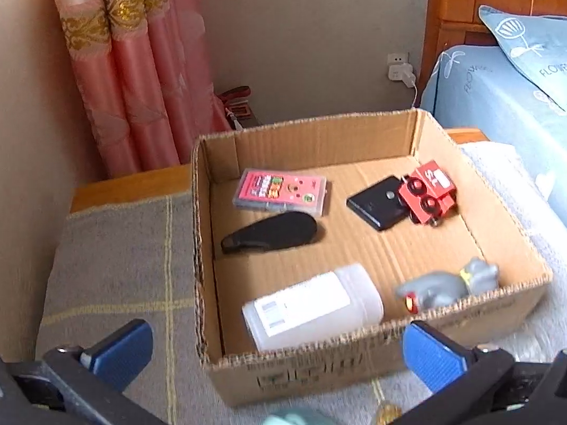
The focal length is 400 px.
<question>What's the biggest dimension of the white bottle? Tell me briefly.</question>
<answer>The estimated length of the white bottle is 8.3 cm.</answer>
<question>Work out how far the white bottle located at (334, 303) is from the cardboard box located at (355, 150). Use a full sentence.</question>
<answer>The estimated distance from the cardboard box located at (355, 150) to the white bottle located at (334, 303) is 23.7 cm.</answer>
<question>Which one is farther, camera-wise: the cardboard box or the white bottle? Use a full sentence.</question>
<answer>In this photo, of the cardboard box and the white bottle, the more distant one is the cardboard box.</answer>
